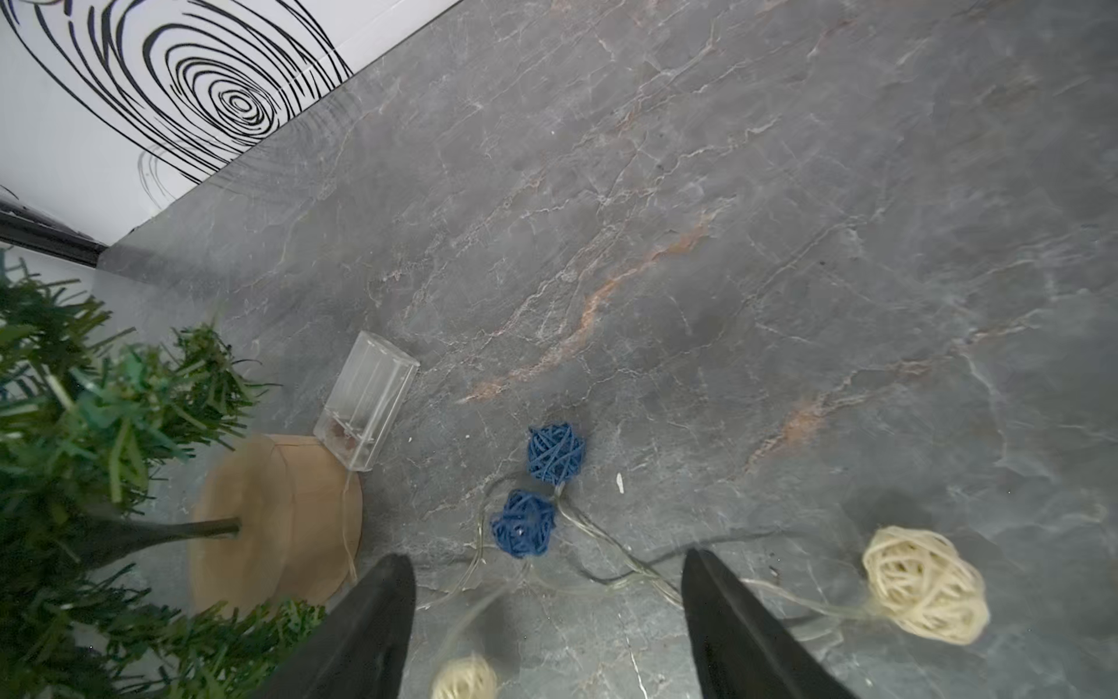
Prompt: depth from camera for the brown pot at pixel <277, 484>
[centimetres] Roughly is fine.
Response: It's roughly 24 cm from the lens.

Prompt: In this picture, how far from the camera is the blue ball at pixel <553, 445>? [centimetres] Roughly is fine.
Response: It's about 19 cm away.

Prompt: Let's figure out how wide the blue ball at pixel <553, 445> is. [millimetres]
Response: Just about 28 mm.

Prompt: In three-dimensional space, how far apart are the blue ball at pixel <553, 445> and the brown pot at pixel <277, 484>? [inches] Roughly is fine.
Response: I'd say 7 in.

